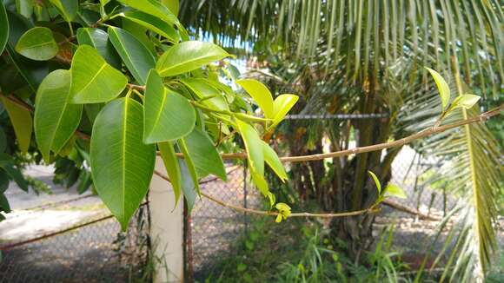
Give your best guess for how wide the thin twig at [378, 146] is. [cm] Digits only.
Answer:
0.6
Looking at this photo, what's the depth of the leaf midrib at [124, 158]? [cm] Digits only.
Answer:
56.5
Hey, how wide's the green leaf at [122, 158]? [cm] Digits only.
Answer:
5.6
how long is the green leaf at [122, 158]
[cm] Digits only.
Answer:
11.4
